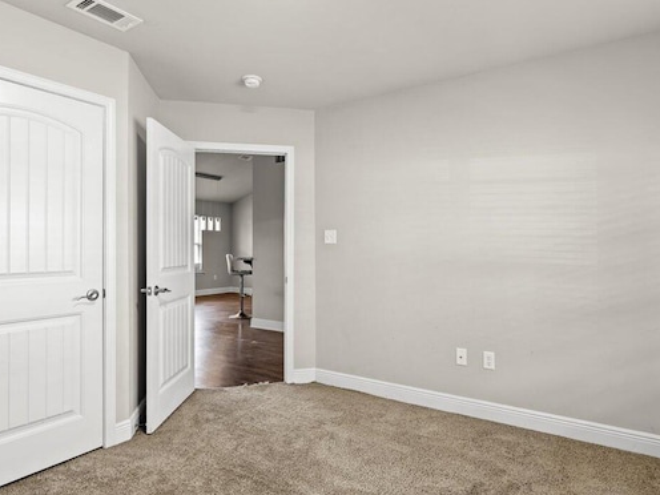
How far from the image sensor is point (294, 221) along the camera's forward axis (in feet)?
13.1

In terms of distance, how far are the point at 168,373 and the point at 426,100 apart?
8.96 feet

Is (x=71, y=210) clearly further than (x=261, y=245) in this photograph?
No

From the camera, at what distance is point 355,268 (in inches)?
149

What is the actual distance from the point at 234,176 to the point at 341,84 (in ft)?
24.3

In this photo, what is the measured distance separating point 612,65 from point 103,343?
3447mm

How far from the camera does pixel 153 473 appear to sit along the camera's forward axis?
2.39 m

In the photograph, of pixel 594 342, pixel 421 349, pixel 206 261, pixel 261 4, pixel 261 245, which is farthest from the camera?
pixel 206 261

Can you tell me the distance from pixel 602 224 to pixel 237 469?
252 centimetres

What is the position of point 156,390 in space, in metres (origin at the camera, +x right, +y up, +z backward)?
(-1.11, -0.92, -2.94)

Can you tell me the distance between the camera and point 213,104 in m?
3.84

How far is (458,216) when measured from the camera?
3249 mm

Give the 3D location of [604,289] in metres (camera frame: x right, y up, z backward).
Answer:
(1.66, -0.25, -2.68)

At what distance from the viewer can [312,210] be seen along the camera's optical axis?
4.00 metres

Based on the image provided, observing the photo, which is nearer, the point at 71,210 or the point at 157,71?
the point at 71,210

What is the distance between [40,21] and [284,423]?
2.74 metres

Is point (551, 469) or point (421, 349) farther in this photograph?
point (421, 349)

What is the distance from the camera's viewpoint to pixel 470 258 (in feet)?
10.5

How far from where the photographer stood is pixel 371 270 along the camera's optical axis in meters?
3.68

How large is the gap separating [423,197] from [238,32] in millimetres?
1701

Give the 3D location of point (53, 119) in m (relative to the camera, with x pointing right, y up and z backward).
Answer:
(-1.48, 0.69, -2.48)

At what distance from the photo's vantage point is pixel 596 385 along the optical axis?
270cm

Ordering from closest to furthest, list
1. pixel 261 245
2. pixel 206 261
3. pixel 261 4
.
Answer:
pixel 261 4 < pixel 261 245 < pixel 206 261
